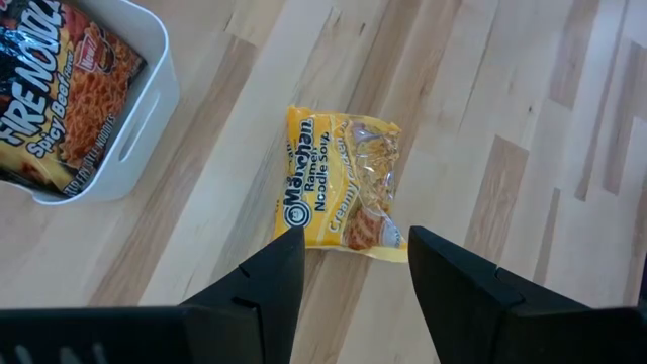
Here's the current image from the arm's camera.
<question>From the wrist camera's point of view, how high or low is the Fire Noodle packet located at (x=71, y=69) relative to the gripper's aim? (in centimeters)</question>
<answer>up by 5.4 centimetres</answer>
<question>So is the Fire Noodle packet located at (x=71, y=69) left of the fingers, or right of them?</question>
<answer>left</answer>
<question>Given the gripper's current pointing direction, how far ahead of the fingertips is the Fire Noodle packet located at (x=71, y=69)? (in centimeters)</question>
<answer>12.6 centimetres</answer>
